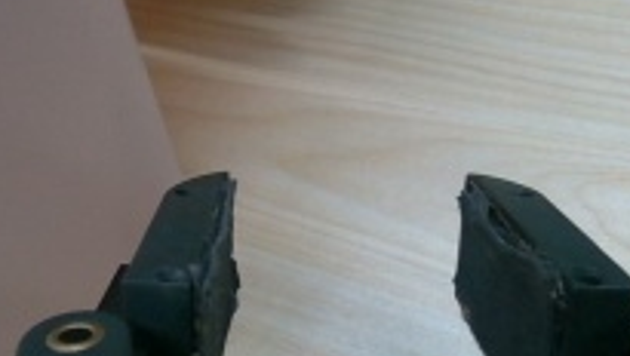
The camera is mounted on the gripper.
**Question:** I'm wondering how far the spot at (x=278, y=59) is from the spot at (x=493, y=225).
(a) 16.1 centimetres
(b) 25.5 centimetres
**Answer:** a

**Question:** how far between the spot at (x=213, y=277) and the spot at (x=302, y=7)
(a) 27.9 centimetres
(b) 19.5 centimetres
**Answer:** b

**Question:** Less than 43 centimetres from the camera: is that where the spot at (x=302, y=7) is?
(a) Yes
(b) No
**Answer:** a

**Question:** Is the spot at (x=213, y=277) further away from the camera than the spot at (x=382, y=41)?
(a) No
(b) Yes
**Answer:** a

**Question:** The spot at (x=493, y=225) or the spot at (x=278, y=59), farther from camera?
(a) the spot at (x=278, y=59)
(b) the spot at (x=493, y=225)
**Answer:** a

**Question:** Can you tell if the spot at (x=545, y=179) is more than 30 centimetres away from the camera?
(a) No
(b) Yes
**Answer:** a

